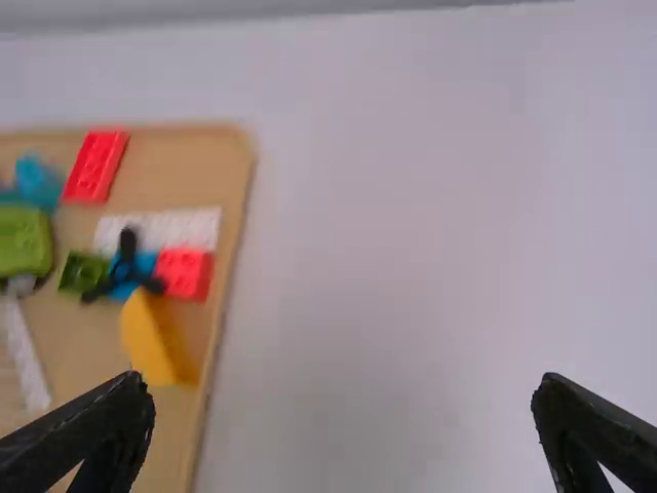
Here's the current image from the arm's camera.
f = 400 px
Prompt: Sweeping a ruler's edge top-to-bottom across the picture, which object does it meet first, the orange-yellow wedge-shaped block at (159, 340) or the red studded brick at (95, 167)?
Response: the red studded brick

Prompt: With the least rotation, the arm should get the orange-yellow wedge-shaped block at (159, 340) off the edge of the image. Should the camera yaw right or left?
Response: right

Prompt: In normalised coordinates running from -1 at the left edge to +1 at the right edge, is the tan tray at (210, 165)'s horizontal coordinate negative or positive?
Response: negative

